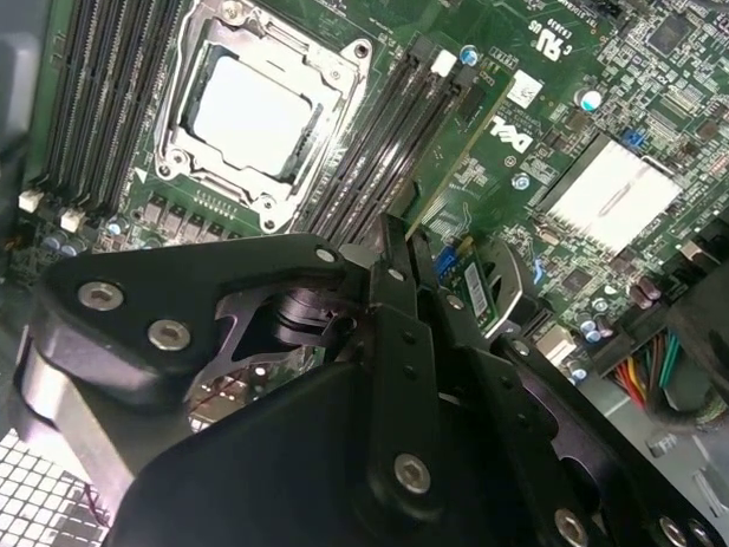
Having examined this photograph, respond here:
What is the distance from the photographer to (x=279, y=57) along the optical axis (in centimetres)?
18.9

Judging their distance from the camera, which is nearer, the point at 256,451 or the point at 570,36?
the point at 256,451

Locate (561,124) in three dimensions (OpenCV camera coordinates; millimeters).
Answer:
(86, -65, 203)

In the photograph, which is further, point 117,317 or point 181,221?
point 181,221

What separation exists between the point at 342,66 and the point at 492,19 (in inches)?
2.45

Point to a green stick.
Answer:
[456, 165]

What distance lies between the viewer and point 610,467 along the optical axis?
95mm

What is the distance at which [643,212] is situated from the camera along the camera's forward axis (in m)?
0.210

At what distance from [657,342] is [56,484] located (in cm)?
47.9

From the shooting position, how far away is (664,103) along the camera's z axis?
0.644 feet

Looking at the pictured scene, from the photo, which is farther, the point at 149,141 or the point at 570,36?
the point at 149,141

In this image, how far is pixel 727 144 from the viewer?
204mm

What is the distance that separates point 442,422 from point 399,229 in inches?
3.20

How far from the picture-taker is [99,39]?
0.629 ft

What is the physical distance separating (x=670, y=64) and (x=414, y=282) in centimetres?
15.2

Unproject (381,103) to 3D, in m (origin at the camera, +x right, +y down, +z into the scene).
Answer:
(0.007, -0.073, 0.201)

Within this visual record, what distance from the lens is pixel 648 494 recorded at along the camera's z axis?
8.8 centimetres

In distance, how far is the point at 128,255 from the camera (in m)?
0.084
